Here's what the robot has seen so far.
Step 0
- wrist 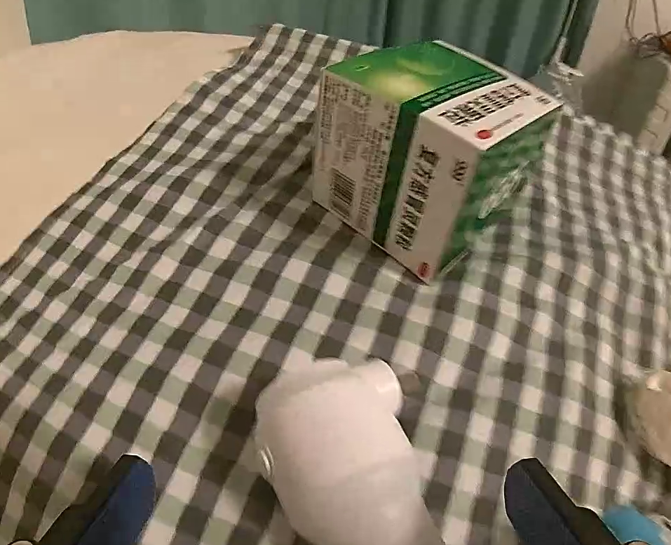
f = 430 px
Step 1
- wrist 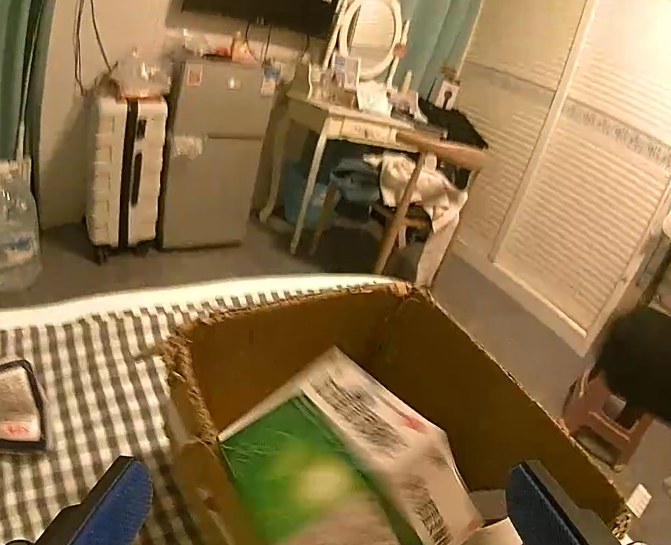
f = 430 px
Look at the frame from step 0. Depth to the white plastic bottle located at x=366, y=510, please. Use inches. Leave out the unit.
3.8
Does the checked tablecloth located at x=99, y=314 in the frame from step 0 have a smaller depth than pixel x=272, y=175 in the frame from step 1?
yes
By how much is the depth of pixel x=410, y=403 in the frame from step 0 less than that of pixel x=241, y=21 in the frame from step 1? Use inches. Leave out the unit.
59.8
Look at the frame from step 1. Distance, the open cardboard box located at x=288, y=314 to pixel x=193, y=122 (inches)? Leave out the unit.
54.7
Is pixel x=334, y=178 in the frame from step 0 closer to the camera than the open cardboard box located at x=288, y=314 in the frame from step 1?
yes
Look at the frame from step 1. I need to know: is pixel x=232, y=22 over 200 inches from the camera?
no
